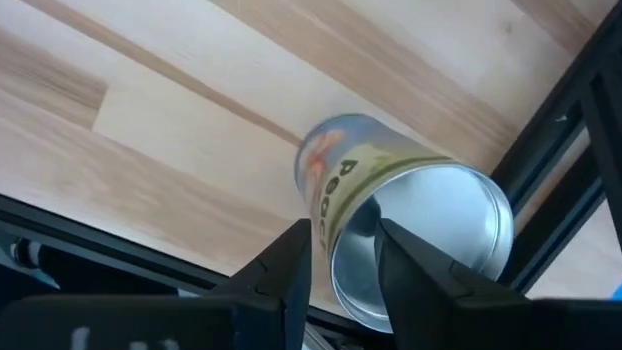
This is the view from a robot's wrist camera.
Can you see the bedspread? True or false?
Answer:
false
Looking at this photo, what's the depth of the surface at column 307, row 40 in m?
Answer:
0.157 meters
